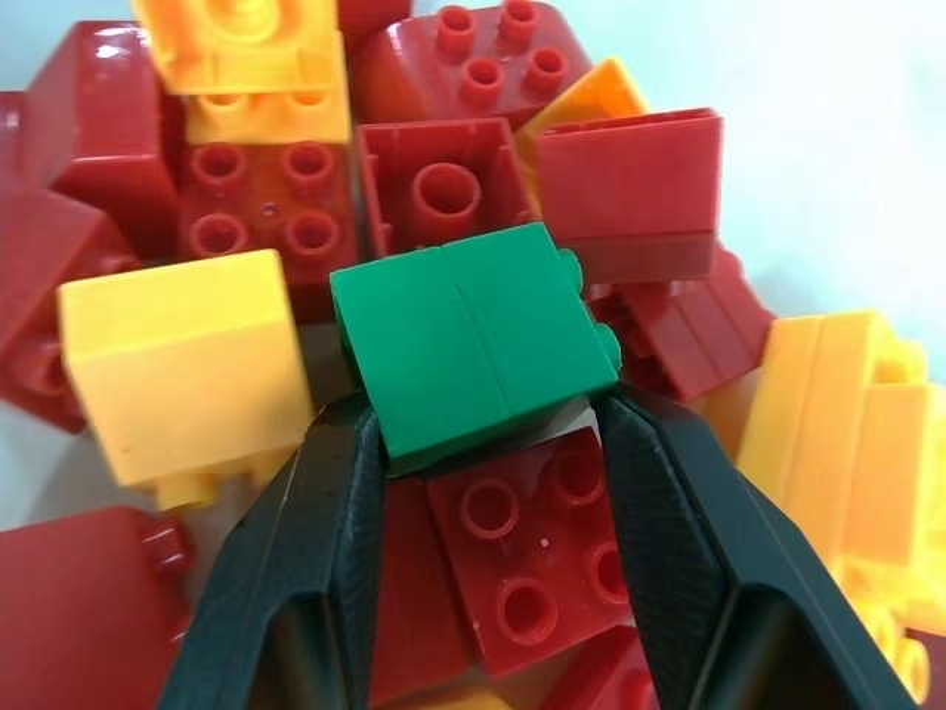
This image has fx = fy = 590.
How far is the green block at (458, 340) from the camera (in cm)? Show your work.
Actual span ~ 3.6 cm
Edge pixels: (361, 377), (580, 295)
Apparent span = sqrt((580 - 361)**2 + (377 - 295)**2) = 234 px
Distance = focal length * actual span / apparent span = 590 * 3.6 / 234 = 9.1 cm
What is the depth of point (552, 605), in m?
0.090
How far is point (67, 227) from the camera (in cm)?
9.0
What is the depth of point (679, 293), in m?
0.116
